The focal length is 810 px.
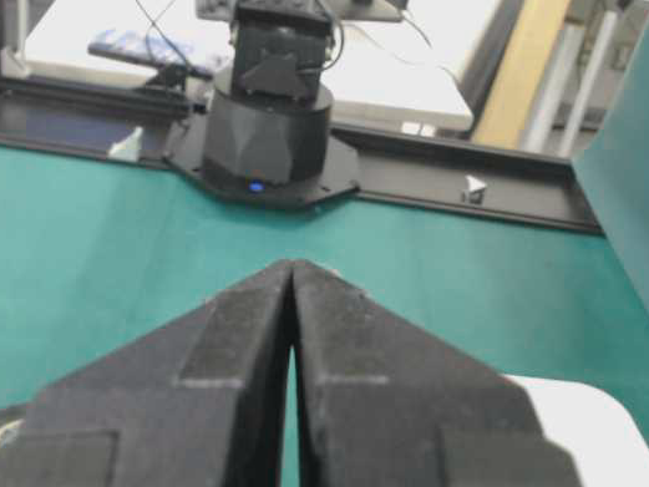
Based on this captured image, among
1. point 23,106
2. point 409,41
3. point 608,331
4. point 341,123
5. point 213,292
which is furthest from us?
point 409,41

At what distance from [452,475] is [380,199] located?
751mm

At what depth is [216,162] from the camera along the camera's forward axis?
77.9 centimetres

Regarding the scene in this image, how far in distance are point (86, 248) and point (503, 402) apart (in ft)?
2.00

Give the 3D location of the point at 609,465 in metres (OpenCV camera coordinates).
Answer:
(0.185, 0.144, 0.528)

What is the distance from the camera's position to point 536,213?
2.873 feet

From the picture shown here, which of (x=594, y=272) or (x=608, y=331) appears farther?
(x=594, y=272)

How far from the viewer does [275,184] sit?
0.77 metres

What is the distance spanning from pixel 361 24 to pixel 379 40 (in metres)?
0.08

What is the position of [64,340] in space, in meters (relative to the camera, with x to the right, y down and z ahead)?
(-0.181, 0.067, 0.554)

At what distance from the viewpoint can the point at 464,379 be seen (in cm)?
9.2

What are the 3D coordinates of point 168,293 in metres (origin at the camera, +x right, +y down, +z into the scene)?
(-0.121, 0.039, 0.625)

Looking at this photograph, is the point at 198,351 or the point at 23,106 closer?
the point at 198,351

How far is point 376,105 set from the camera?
49.27 inches

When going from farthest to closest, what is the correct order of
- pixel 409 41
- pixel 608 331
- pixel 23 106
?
pixel 409 41 > pixel 23 106 > pixel 608 331

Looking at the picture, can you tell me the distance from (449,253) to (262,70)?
243mm

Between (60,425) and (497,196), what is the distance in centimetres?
84.6

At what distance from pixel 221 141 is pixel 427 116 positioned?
0.57 m

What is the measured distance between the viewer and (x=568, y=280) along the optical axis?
76.9 centimetres

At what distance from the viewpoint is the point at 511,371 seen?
628mm

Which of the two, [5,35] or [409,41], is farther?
[409,41]

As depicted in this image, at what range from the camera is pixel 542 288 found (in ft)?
2.45

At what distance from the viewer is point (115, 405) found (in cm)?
8.5
